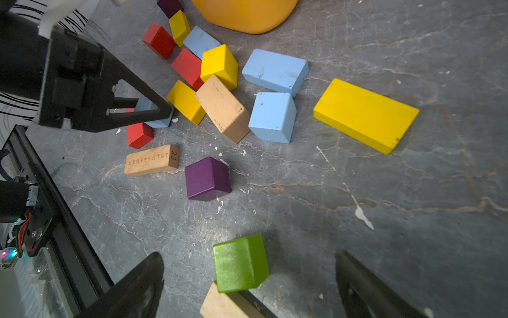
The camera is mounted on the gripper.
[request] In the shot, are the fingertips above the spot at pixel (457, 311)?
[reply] yes
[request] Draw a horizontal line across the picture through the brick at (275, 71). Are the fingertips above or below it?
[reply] below
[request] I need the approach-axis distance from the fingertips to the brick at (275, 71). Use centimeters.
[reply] 12.1cm
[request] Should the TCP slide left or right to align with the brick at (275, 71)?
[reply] right
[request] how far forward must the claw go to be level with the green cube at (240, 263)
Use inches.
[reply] 0.6in
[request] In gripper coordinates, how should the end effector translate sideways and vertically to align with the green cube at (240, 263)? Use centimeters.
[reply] left: 0.6cm; down: 2.7cm
